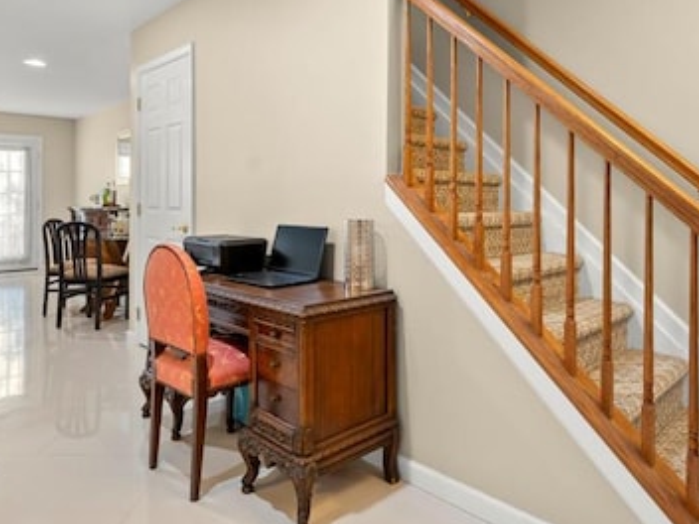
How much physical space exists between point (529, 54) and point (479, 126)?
3.14 feet

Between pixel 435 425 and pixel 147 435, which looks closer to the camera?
pixel 435 425

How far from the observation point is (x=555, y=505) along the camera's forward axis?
1.81 metres

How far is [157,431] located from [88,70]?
4.43 metres

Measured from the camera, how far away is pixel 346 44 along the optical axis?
2.36 m

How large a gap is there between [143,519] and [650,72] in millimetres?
2649

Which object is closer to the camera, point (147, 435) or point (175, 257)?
point (175, 257)

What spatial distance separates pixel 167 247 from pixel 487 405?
131cm

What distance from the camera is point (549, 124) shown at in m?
2.65

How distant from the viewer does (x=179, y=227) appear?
3.66m

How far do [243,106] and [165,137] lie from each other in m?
1.02

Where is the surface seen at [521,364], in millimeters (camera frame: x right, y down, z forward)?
(556, 320, 1841)

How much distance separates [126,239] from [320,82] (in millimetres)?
3682

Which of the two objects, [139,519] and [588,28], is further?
[588,28]

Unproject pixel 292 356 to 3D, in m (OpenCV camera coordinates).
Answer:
(-0.19, 0.31, 2.00)

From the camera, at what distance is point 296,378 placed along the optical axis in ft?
6.54

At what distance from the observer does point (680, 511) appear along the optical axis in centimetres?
152

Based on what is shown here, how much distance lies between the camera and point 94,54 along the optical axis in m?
4.96

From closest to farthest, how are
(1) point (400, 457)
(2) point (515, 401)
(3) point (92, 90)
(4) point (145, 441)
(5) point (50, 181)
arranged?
(2) point (515, 401) → (1) point (400, 457) → (4) point (145, 441) → (3) point (92, 90) → (5) point (50, 181)

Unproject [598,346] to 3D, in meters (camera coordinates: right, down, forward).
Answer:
(0.97, 0.32, 2.19)

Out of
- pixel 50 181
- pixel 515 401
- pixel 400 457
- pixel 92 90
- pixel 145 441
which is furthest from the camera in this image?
pixel 50 181

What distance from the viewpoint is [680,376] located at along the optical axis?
7.06ft

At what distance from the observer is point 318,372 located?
2009 millimetres
